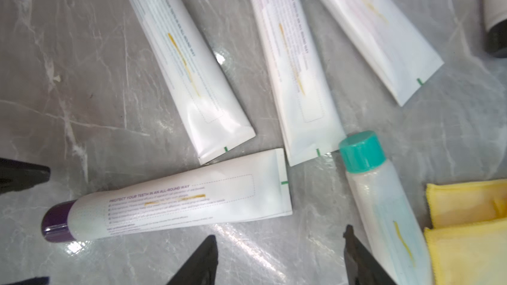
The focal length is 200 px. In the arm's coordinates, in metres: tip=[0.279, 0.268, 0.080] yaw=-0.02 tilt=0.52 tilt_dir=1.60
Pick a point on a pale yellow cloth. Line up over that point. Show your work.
Pale yellow cloth: pixel (504, 269)
Spot straight below the gripper: (284, 204)
Error right in the picture ≈ 0.153 m
Error up in the picture ≈ -0.036 m
Picture right, in the arm's axes = (cos(yaw), sin(yaw)) = (cos(-0.02), sin(-0.02)) = (1.000, -0.020)
Picture up, in the arm's axes = (-sin(yaw), cos(yaw)) = (0.020, 1.000)
Move = error right × picture right + error up × picture up = 0.153 × (1.000, -0.020) + (-0.036) × (0.020, 1.000) = (0.152, -0.039) m
Target = tip + move = (0.279, 0.268) + (0.152, -0.039) = (0.431, 0.229) m
Length of the move = √(0.152² + (-0.039)²) = 0.157 m
Lined up to begin with (within 0.02 m)? 0.157 ≥ 0.02, so no
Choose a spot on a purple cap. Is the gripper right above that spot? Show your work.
Purple cap: pixel (57, 233)
Spot straight below the gripper: (284, 204)
Error right in the picture ≈ -0.166 m
Error up in the picture ≈ -0.017 m
Picture right, in the arm's axes = (cos(yaw), sin(yaw)) = (cos(-0.02), sin(-0.02)) = (1.000, -0.020)
Picture up, in the arm's axes = (-sin(yaw), cos(yaw)) = (0.020, 1.000)
Move = error right × picture right + error up × picture up = -0.166 × (1.000, -0.020) + (-0.017) × (0.020, 1.000) = (-0.166, -0.014) m
Target = tip + move = (0.279, 0.268) + (-0.166, -0.014) = (0.113, 0.254) m
Length of the move = √((-0.166)² + (-0.014)²) = 0.167 m
Lined up (within 0.02 m)? 0.167 ≥ 0.02, so no
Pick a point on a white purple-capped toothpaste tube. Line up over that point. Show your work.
White purple-capped toothpaste tube: pixel (238, 189)
Spot straight below the gripper: (284, 204)
Error right in the picture ≈ -0.035 m
Error up in the picture ≈ 0.011 m
Picture right, in the arm's axes = (cos(yaw), sin(yaw)) = (cos(-0.02), sin(-0.02)) = (1.000, -0.020)
Picture up, in the arm's axes = (-sin(yaw), cos(yaw)) = (0.020, 1.000)
Move = error right × picture right + error up × picture up = -0.035 × (1.000, -0.020) + 0.011 × (0.020, 1.000) = (-0.035, 0.012) m
Target = tip + move = (0.279, 0.268) + (-0.035, 0.012) = (0.244, 0.280) m
Length of the move = √((-0.035)² + 0.012²) = 0.037 m
Lined up to begin with (within 0.02 m)? 0.037 ≥ 0.02, so no
